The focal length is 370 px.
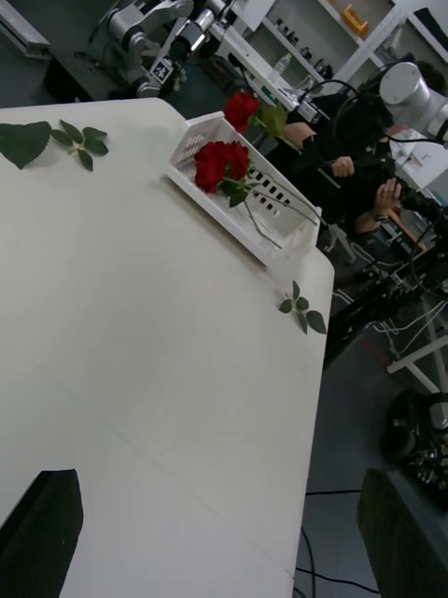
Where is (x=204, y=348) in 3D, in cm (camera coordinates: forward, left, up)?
(55.3, 2.6, -7.4)

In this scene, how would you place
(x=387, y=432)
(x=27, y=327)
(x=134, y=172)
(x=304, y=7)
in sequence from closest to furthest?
(x=27, y=327), (x=134, y=172), (x=387, y=432), (x=304, y=7)

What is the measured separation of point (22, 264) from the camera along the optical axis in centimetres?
43.7

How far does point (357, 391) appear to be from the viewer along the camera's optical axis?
92.02 inches

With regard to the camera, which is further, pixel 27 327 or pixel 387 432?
pixel 387 432

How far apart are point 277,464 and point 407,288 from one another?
0.79 metres

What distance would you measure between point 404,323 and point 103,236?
3.46 m

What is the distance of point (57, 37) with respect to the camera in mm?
2601

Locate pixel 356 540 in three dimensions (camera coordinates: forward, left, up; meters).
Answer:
(1.595, -0.591, -1.064)

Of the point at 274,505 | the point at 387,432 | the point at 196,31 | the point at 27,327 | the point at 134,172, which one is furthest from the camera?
the point at 387,432

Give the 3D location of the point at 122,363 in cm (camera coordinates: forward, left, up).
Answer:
(44.6, 12.1, -7.8)

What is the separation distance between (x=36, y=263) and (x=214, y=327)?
0.27m

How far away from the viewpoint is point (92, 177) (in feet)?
2.04

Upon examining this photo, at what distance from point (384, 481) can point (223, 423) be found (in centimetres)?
40.3

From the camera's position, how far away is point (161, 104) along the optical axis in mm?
1023

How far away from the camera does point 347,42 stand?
4654 mm

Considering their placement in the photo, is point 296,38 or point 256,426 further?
point 296,38

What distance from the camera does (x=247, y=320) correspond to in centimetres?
66.5

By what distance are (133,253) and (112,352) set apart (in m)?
0.19

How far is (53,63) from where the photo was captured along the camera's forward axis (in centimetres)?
199.8

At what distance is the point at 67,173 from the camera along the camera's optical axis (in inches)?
23.15

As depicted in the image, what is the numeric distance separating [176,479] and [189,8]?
2.30 meters
